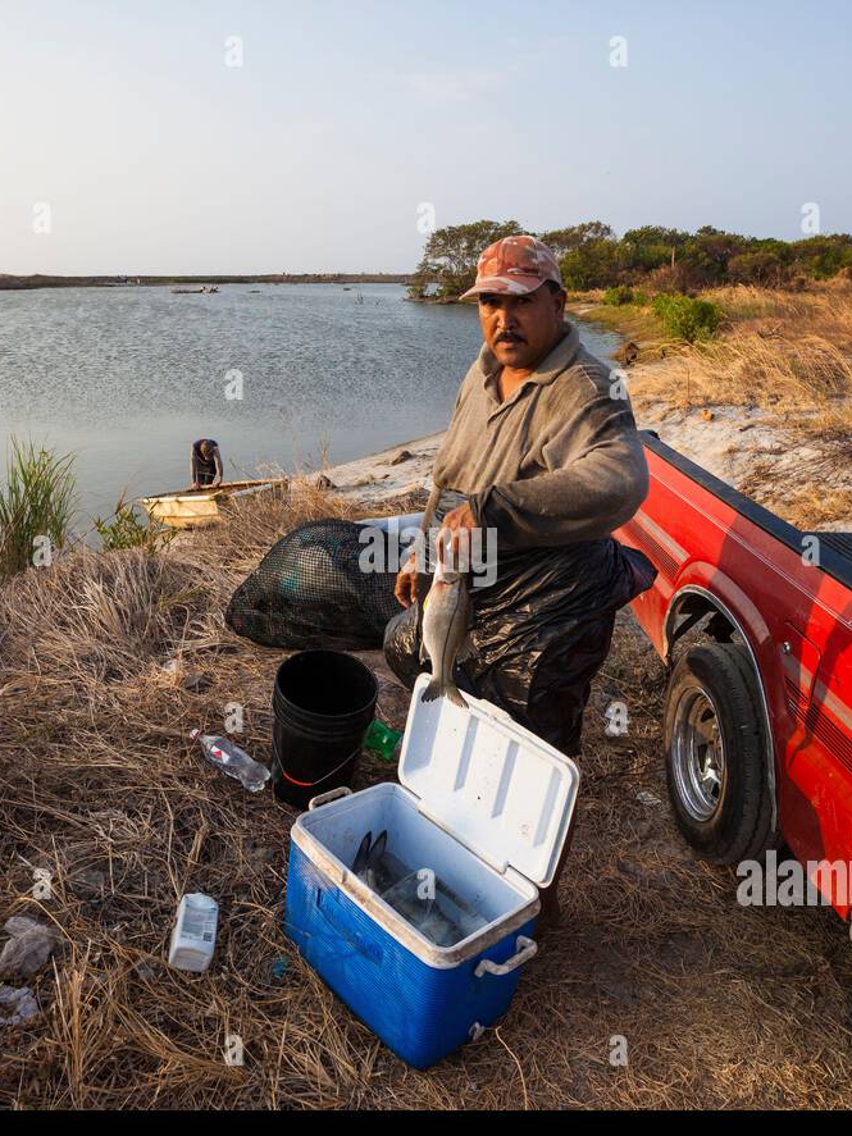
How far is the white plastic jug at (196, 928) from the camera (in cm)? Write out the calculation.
Endpoints: (200, 893), (188, 972)
Physical span ≈ 27.9 cm
Apparent span = √((200 - 188)² + (972 - 893)²) = 80 px
Focal length ≈ 850 px
Depth = focal length × physical span / apparent span = 850 × 27.9 / 80 = 296.4 cm
